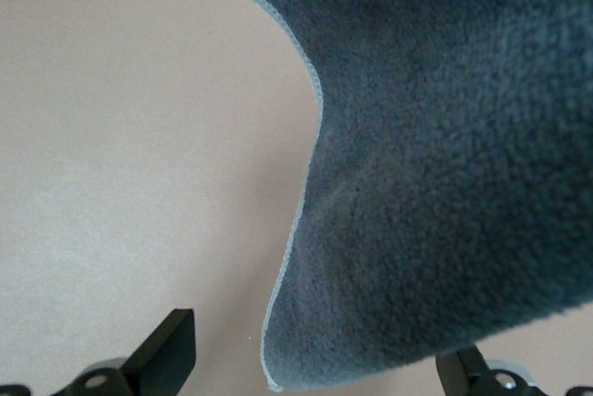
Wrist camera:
from the fingertips, is the towel at pixel (490, 48) under 20 cm away
(Y/N)
Y
